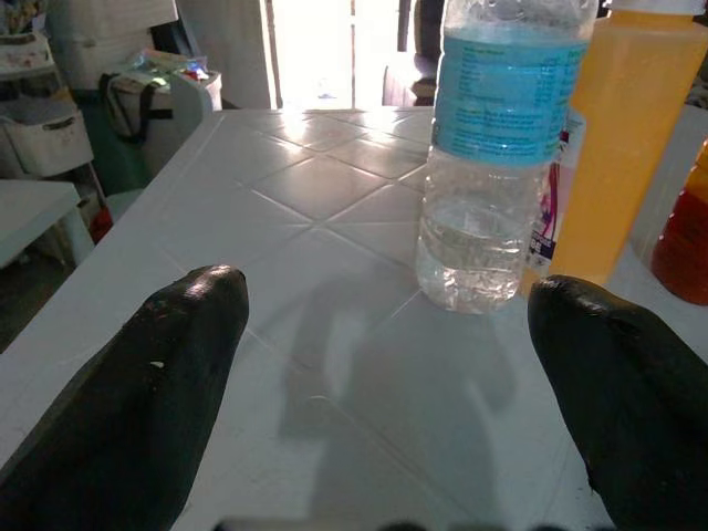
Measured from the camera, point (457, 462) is 18.7 centimeters away.
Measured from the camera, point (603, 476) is 7.5 centimeters away.
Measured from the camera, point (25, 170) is 129.9 centimeters away.
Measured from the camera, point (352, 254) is 32.3 centimeters away.
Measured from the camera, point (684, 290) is 27.9 centimeters away.
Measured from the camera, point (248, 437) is 19.9 centimeters away.
